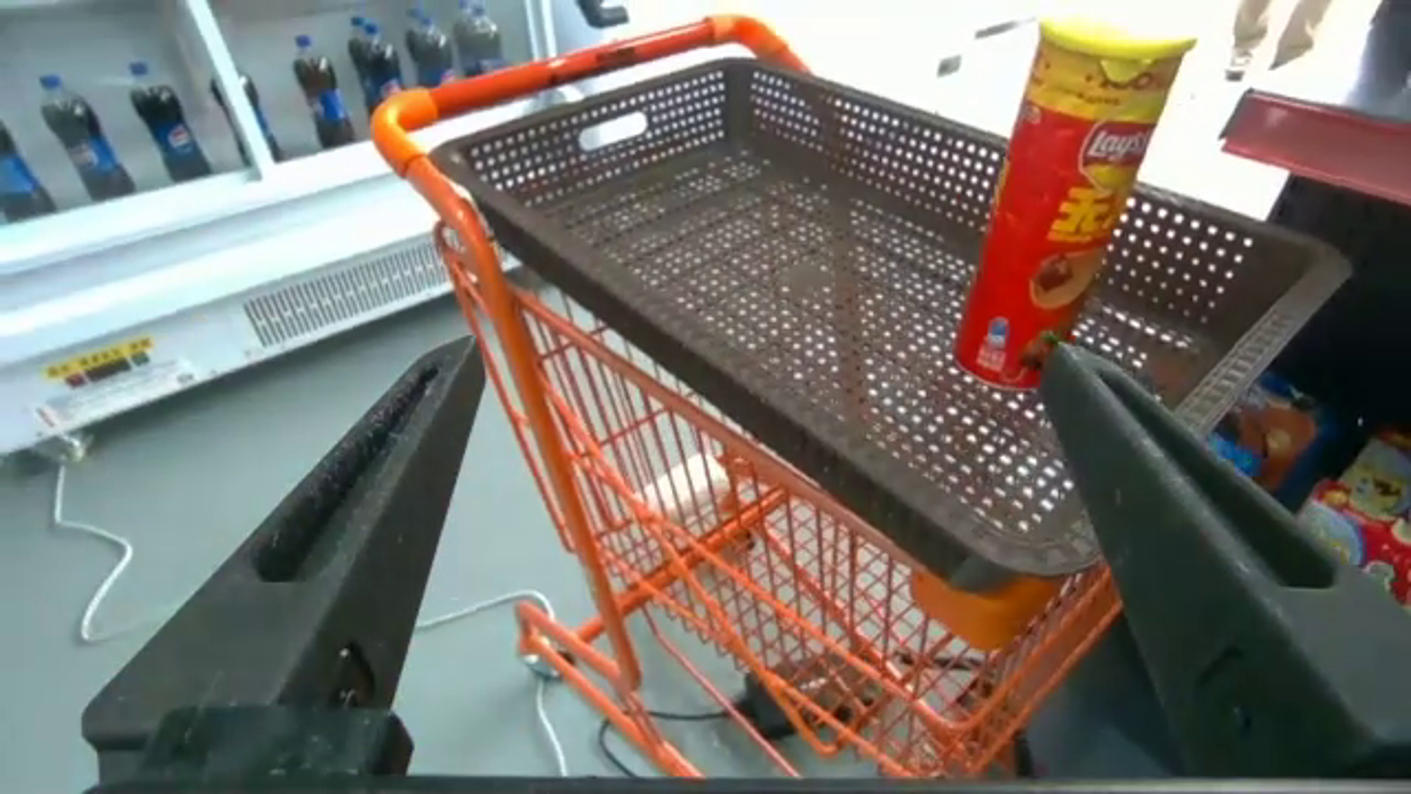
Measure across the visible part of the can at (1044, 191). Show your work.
Actual size ≈ 6.3 cm
Endpoints: (1000, 173), (1117, 221)
Apparent size = √((1117 − 1000)² + (221 − 173)²) = 126 px
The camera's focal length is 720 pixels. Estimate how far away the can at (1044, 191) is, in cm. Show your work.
Depth = focal length × actual size ÷ apparent size = 720 × 6.3 ÷ 126 = 36.0 cm
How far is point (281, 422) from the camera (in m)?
1.445
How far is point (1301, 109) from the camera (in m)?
0.474
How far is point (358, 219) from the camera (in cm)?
149.6
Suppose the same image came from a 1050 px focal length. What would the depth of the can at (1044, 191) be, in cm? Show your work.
Depth = focal length × actual size ÷ apparent size = 1050 × 6.3 ÷ 126 = 52.5 cm
